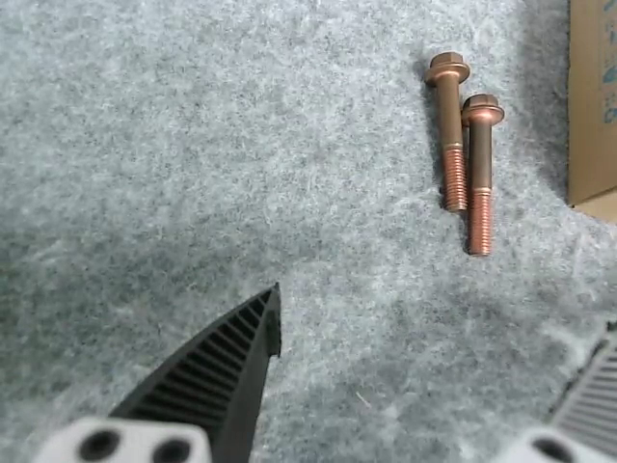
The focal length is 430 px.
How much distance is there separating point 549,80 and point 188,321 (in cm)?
23.1

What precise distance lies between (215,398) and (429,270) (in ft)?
0.407

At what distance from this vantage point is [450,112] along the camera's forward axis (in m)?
0.206

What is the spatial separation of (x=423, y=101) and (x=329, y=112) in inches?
2.02

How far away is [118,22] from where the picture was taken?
0.188m

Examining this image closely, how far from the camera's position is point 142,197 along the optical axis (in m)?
0.165

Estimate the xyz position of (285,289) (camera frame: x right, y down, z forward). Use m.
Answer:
(-0.009, 0.022, 0.169)

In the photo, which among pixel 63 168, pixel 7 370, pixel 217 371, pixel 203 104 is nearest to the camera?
pixel 217 371

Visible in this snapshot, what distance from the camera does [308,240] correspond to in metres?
0.178

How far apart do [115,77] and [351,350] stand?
0.146 meters

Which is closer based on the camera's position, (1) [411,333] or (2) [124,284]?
(2) [124,284]

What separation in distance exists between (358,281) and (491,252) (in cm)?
6.7

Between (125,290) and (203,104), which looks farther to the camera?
(203,104)

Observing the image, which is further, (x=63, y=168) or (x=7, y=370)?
(x=63, y=168)

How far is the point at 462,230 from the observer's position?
0.199 meters

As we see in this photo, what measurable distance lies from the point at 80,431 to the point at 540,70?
27.2cm

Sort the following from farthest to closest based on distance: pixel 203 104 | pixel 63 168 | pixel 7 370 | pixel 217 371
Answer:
pixel 203 104 > pixel 63 168 > pixel 7 370 > pixel 217 371

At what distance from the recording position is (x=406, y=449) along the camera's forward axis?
16.4 cm

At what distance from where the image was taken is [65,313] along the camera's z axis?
0.482 feet

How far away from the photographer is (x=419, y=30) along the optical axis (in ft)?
0.762

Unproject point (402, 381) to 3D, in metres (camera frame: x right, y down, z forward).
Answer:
(0.037, 0.058, 0.171)

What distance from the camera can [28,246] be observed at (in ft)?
0.493

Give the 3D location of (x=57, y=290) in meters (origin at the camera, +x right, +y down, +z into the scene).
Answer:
(-0.086, 0.020, 0.148)
